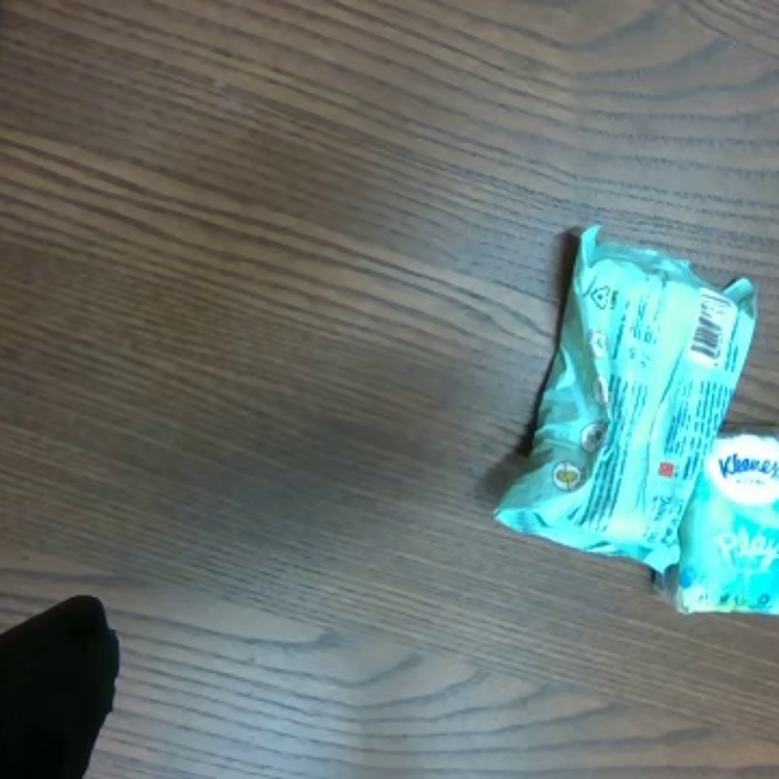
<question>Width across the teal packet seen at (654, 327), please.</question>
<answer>6.8 centimetres.</answer>
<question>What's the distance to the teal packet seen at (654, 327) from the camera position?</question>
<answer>26.9 centimetres.</answer>
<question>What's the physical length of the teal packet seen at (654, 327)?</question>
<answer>11.9 centimetres.</answer>
